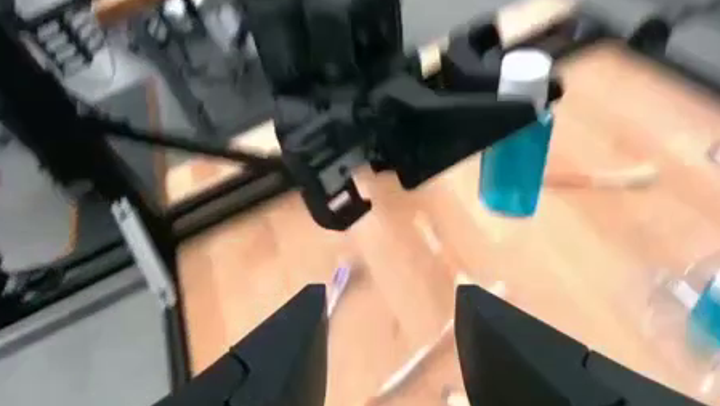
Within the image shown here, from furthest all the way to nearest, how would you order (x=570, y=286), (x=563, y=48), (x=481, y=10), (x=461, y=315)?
1. (x=481, y=10)
2. (x=563, y=48)
3. (x=570, y=286)
4. (x=461, y=315)

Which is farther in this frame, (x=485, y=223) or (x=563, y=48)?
(x=563, y=48)

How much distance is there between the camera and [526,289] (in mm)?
543

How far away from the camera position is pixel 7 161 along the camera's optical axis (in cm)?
300.5

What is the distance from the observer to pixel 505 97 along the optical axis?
0.259 m

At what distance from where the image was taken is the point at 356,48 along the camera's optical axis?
298mm

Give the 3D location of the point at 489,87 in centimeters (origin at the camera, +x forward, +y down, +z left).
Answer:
(27.2, -5.9, -6.7)

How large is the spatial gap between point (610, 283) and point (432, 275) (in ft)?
0.597

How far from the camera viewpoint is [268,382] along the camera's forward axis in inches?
2.53

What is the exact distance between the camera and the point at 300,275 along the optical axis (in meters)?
0.645

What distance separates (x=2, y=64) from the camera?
53.2cm

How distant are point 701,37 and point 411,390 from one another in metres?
2.161

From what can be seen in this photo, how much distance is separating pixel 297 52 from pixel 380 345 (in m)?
0.338

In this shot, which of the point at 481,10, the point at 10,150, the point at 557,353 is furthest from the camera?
the point at 10,150

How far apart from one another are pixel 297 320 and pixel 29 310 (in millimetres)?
812

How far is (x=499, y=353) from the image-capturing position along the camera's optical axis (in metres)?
0.082

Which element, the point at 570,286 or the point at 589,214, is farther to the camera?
the point at 589,214

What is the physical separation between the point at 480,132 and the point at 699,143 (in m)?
0.479

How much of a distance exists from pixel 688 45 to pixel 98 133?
85.81 inches

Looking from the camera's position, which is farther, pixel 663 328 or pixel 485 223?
pixel 485 223

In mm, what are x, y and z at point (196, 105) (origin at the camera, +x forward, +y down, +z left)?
(1980, -372, 624)

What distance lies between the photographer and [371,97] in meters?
0.290

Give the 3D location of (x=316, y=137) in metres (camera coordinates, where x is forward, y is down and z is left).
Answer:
(0.270, -0.034, 0.023)
